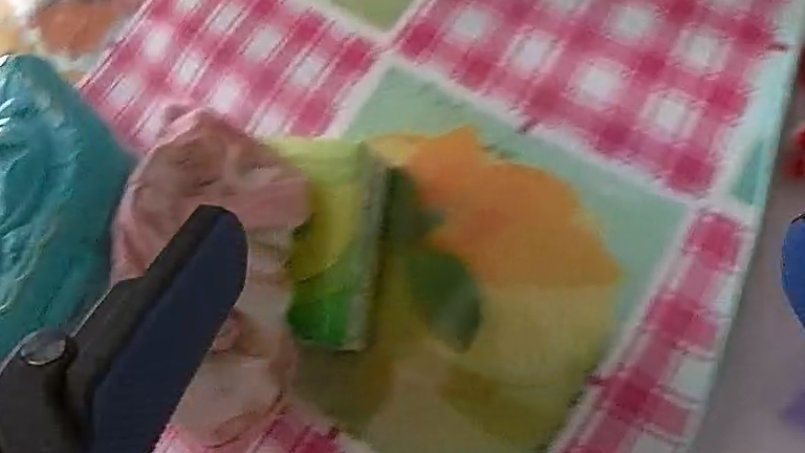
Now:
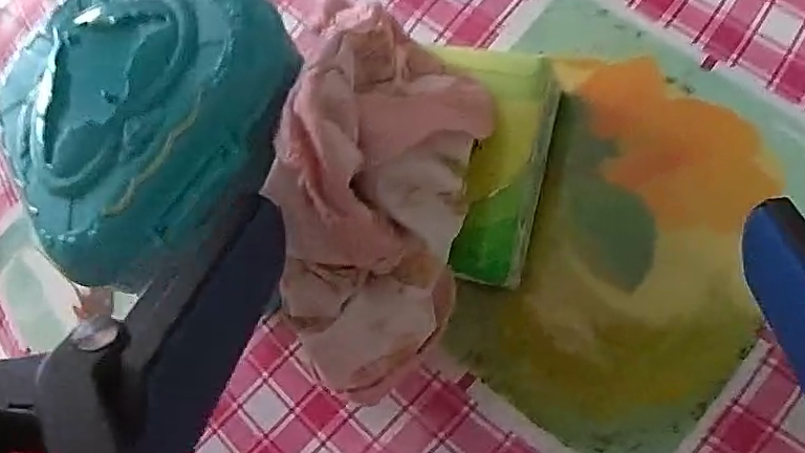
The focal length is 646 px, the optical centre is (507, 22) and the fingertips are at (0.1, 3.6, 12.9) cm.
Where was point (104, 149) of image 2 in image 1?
out of view
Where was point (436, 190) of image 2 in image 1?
[256, 275]
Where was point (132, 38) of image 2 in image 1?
[4, 163]
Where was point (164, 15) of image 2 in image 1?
[24, 142]
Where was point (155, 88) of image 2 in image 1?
[23, 207]
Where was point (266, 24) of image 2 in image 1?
[101, 147]
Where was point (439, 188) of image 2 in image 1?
[259, 273]
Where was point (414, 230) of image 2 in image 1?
[243, 310]
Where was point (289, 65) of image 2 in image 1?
[121, 180]
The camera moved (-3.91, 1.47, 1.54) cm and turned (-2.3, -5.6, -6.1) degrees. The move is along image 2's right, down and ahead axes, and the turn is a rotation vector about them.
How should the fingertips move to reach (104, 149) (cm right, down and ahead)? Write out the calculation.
Match in image 1: out of view, so can't triangulate
Depth ~ 11.6 cm
Right of the camera ~ -8.6 cm
Down from the camera ~ 2.7 cm
Offset = (right, down, depth) - fingertips = (-8.6, 2.7, 11.6) - (0.1, 3.6, 12.9) = (-8.7, -0.9, -1.3) cm
If I closed now, would that point be between the fingertips? no
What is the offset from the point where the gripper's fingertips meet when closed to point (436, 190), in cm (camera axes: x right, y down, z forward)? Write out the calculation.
Match in image 1: (256, 275)
Lens distortion: too large to triangulate
Depth ~ 13.9 cm
Right of the camera = (x - centre x) * depth / focal length = (436 - 507) * 13.9 / 646 = -1.5 cm
Down from the camera = (y - centre y) * depth / focal length = (190 - 22) * 13.9 / 646 = 3.6 cm
Offset = (right, down, depth) - fingertips = (-1.5, 3.6, 13.9) - (0.1, 3.6, 12.9) = (-1.6, 0.0, 1.0) cm
If I closed now, would that point be between the fingertips? maybe
